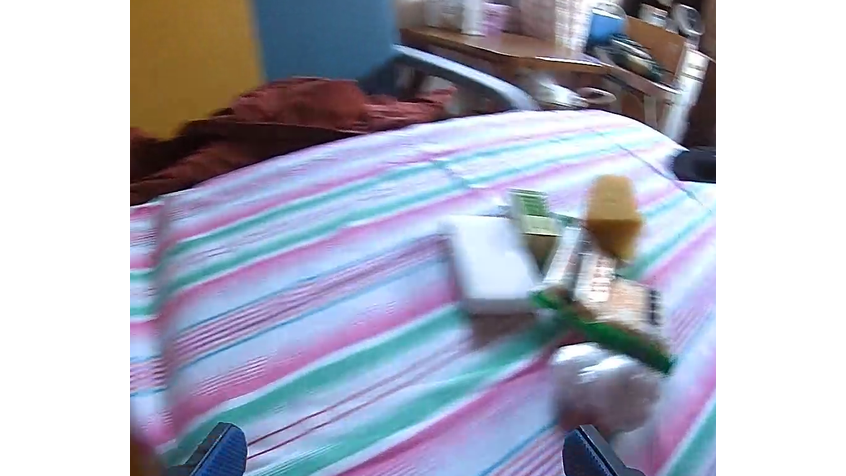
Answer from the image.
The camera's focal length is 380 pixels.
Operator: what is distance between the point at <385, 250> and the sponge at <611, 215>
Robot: around 19.2 centimeters
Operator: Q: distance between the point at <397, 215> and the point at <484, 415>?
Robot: around 19.8 centimeters
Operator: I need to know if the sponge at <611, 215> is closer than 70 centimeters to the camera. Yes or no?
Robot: yes
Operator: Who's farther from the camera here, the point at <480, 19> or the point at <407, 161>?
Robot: the point at <480, 19>
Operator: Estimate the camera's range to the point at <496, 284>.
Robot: around 25.5 centimeters
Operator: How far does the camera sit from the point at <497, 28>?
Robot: around 125.3 centimeters
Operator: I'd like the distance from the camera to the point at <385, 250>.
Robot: around 30.2 centimeters
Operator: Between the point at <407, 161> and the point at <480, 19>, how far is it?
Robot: around 101.2 centimeters
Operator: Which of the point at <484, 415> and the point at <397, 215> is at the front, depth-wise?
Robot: the point at <484, 415>
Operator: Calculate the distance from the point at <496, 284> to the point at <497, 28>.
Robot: around 131.9 centimeters
